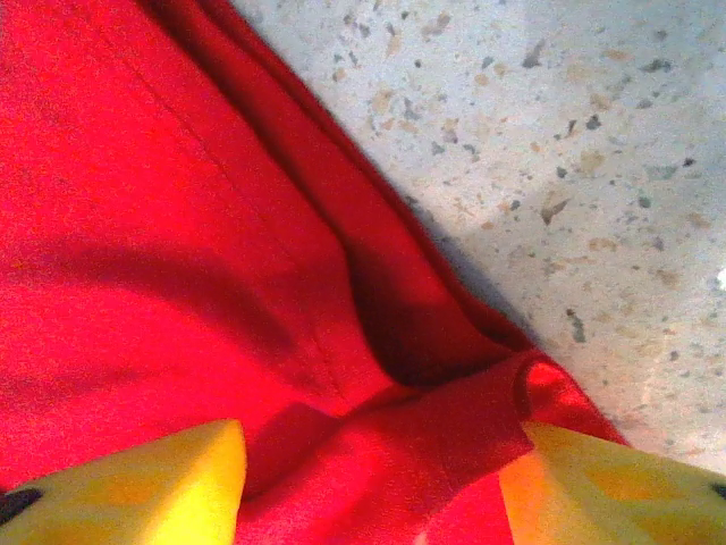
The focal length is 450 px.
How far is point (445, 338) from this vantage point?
92 mm

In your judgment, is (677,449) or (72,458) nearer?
(677,449)

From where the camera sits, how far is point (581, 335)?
88 millimetres

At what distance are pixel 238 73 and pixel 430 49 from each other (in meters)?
0.038

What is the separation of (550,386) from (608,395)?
0.045 ft

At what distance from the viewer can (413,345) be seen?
9.6 cm

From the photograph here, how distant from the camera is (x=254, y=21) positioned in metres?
0.086

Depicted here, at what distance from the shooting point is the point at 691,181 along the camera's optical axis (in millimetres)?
69

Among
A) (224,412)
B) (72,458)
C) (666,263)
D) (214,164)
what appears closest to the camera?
(666,263)

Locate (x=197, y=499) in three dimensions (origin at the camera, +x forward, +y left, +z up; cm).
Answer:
(7.1, 2.7, -3.6)

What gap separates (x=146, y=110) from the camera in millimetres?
95

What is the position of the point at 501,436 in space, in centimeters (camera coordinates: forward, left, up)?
(7.9, -2.5, -2.9)

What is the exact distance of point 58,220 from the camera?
4.71 inches

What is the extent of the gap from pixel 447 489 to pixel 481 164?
6.2 centimetres

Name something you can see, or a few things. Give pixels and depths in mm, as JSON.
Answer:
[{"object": "red shirt", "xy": [170, 227], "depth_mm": 109}]

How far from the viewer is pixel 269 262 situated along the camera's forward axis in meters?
0.102

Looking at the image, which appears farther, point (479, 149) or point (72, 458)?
point (72, 458)

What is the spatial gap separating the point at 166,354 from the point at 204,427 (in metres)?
0.049
